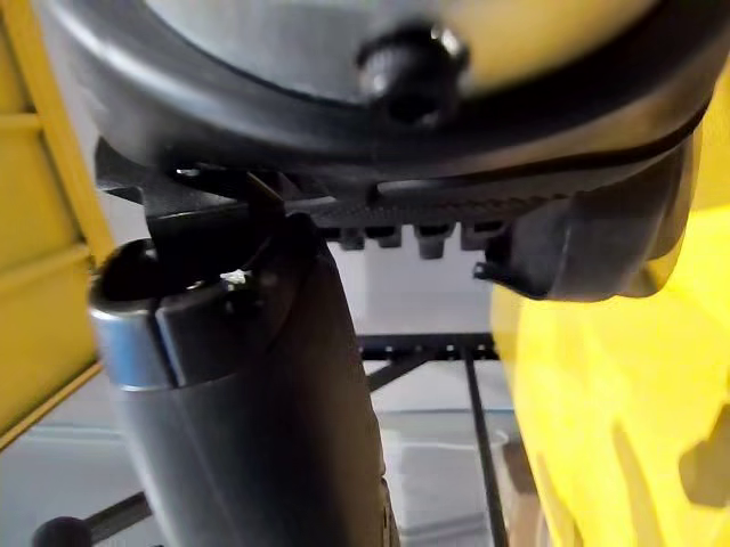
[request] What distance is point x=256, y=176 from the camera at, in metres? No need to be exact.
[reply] Approximately 0.07m.
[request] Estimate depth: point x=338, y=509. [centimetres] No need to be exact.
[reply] I'd say 7cm.
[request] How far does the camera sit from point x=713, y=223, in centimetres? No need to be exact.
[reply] Approximately 11cm.
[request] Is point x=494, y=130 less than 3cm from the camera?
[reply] no
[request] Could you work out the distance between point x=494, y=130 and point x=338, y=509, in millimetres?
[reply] roughly 76mm
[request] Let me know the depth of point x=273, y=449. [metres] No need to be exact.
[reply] Close to 0.06m.
